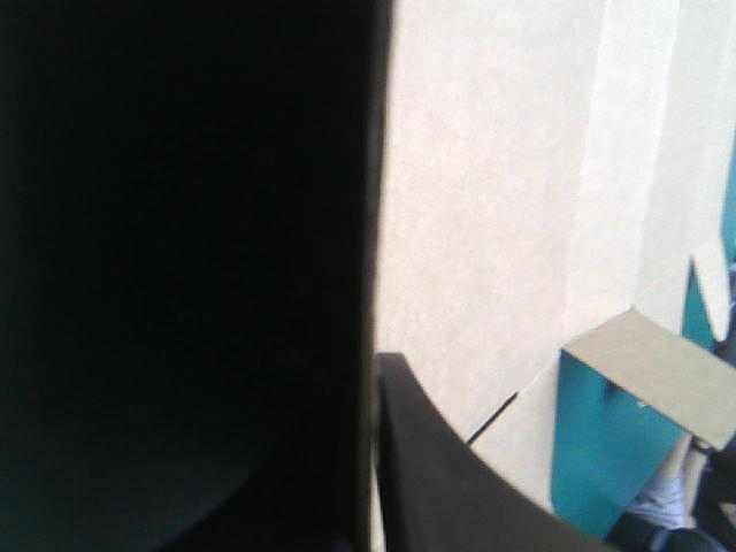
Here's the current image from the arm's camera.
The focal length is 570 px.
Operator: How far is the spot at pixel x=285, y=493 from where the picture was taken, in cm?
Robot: Close to 7.0 centimeters.
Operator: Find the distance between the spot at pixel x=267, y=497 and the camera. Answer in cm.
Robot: About 6.9 centimeters.
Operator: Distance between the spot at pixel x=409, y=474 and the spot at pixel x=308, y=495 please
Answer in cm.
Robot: Around 1.3 centimeters, point to point.
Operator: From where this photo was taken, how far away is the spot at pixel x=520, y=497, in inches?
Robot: The spot at pixel x=520, y=497 sits about 2.7 inches away.
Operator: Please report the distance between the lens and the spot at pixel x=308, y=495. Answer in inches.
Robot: It's 2.7 inches away.
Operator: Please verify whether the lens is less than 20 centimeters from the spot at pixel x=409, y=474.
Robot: yes
